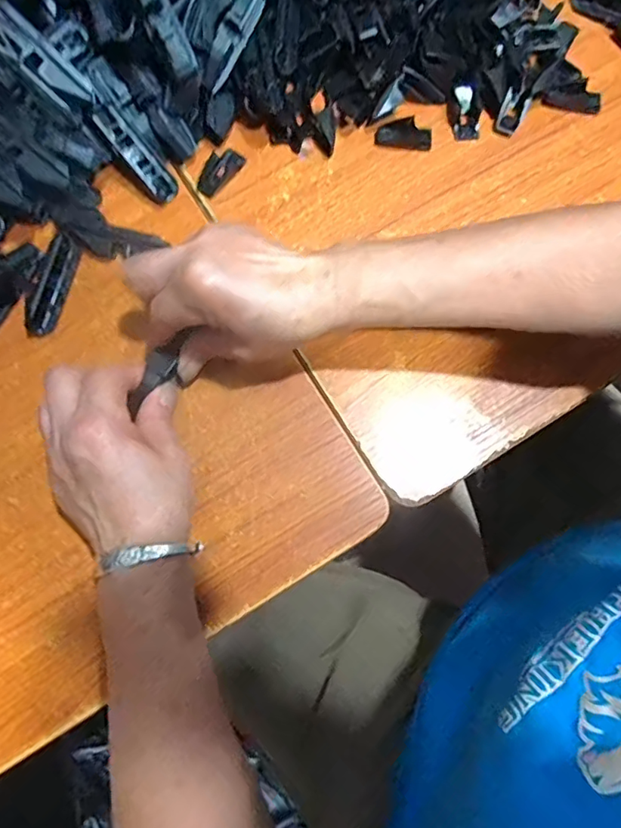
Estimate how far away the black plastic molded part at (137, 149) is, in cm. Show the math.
Edges: (95, 111), (174, 197)
True size ≈ 8.5 cm
Apparent size = √((174 - 95)² + (197 - 111)²) = 117 px
Focal length ≈ 520 px
Depth = focal length × true size / apparent size = 520 × 8.5 / 117 = 37.8 cm
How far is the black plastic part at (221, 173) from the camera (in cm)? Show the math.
Edges: (235, 151), (199, 191)
True size ≈ 4.1 cm
Apparent size = √((235 - 199)² + (191 - 151)²) = 54 px
Depth = focal length × true size / apparent size = 520 × 4.1 / 54 = 39.5 cm
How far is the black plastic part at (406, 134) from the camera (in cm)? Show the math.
Edges: (374, 133), (431, 135)
True size ≈ 4.3 cm
Apparent size = √((431 - 374)² + (135 - 133)²) = 57 px
Depth = focal length × true size / apparent size = 520 × 4.3 / 57 = 39.2 cm
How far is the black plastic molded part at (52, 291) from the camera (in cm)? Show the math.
Edges: (68, 237), (31, 337)
True size ≈ 7.5 cm
Apparent size = √((68 - 31)² + (337 - 237)²) = 107 px
Depth = focal length × true size / apparent size = 520 × 7.5 / 107 = 36.4 cm
